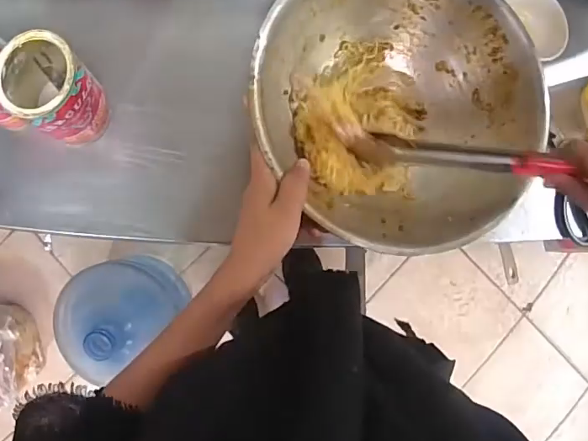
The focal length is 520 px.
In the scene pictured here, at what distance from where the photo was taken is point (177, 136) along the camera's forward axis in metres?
0.531

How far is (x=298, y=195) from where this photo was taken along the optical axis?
396 millimetres

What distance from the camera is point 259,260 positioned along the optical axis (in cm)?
37.7

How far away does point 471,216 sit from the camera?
0.447 metres

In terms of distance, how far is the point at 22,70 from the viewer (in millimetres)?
394

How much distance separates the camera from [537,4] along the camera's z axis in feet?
1.680

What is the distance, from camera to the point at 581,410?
1345 millimetres

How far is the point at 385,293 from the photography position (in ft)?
4.535
